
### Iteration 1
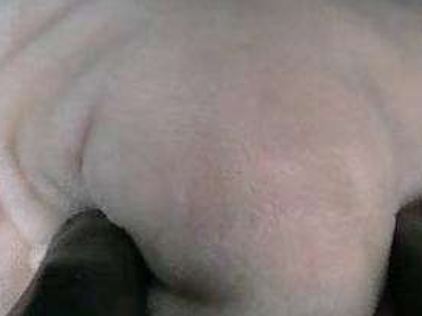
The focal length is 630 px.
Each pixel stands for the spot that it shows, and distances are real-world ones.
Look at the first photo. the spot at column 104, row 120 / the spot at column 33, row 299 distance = 2.6 centimetres

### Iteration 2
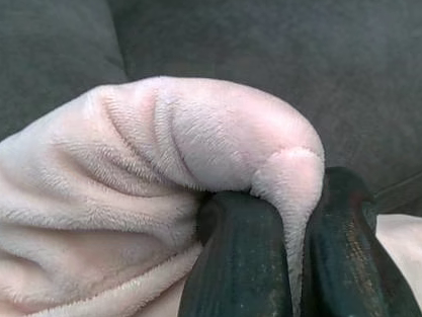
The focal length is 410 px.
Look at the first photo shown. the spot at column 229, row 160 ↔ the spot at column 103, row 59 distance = 2.9 centimetres
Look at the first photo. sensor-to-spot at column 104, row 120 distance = 8.1 centimetres
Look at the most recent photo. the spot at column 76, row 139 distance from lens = 9.4 centimetres
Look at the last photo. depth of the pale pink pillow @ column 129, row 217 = 9.6 centimetres
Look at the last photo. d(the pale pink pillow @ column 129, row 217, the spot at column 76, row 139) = 2.1 centimetres
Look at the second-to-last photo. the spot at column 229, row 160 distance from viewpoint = 7.2 centimetres
